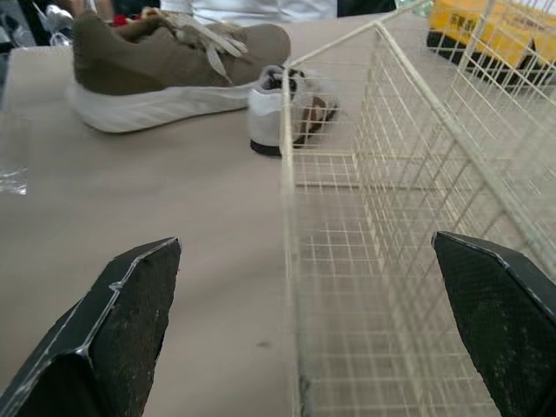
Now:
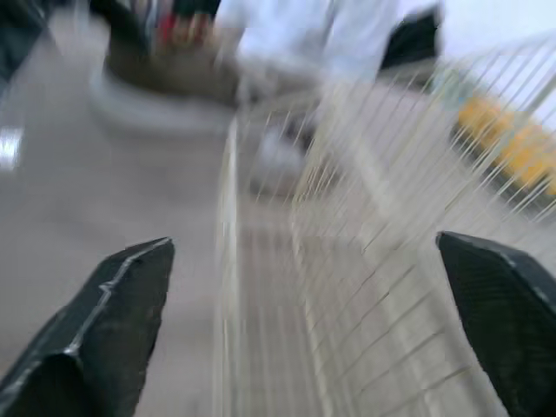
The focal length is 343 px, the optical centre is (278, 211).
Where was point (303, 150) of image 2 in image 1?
moved
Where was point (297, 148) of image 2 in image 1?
moved
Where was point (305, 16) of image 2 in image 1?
out of view
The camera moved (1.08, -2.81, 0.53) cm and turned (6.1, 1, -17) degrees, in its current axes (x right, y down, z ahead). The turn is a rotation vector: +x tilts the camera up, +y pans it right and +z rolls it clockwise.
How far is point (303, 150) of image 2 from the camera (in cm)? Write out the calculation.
Same point in image 1: it moved, so can't triangulate
Depth by eye ≈ 31.9 cm
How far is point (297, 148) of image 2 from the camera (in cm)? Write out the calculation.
Same point in image 1: it moved, so can't triangulate
Depth by eye ≈ 32.0 cm
